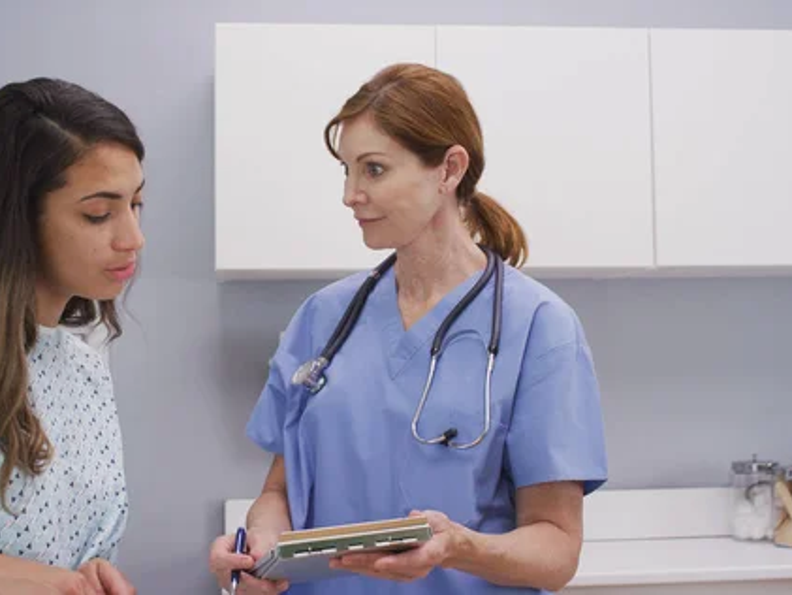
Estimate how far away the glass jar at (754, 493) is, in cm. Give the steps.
Opposite edges: (754, 455), (754, 540)
Physical span ≈ 21.0 cm
Apparent span = 540 - 455 = 85 px
Focal length ≈ 1060 px
Depth = focal length · physical span / apparent span = 1060 · 21.0 / 85 = 261.9 cm
